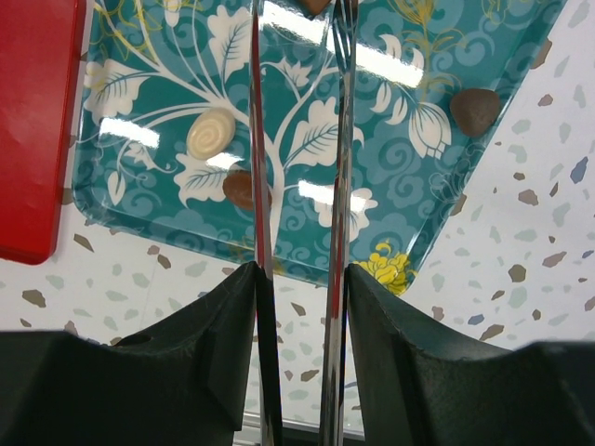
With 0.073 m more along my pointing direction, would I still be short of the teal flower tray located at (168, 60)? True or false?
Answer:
true
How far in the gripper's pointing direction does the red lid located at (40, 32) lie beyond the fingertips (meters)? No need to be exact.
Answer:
The gripper's remaining advance to be level with the red lid located at (40, 32) is 0.15 m.
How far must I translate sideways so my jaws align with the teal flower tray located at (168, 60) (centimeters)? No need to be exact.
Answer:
Measured sideways from the fingers, the position of the teal flower tray located at (168, 60) is 9 cm to the left.
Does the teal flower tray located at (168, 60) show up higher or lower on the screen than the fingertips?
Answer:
In the picture, the teal flower tray located at (168, 60) appears higher than the fingertips.
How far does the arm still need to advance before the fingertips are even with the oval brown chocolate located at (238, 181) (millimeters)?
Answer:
Looking down the gripper's axis, the fingertips are behind the oval brown chocolate located at (238, 181) by 102 mm.
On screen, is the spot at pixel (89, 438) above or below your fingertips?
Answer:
The spot at pixel (89, 438) appears below the fingertips in the picture.
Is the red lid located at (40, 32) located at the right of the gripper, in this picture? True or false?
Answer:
false
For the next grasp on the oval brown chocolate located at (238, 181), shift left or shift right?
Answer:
To bring the tool in line with the oval brown chocolate located at (238, 181), nudge it left.
